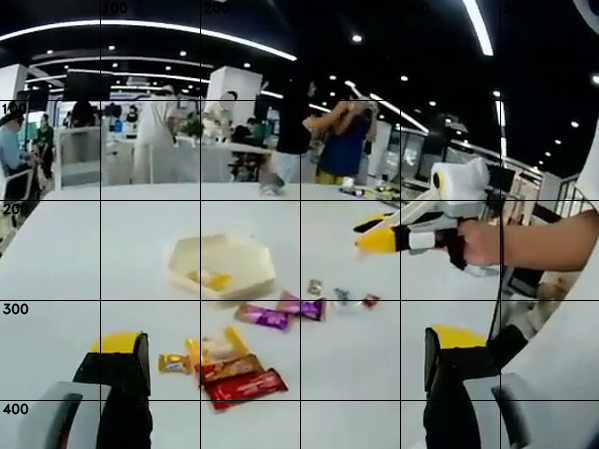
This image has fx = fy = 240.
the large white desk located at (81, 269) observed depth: 12.8 in
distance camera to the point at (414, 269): 25.1 in
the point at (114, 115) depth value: 176.6 in
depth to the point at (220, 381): 9.0 in
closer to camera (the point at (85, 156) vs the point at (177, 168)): The point at (177, 168)
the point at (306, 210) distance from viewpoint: 37.5 in
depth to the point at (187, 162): 43.3 in
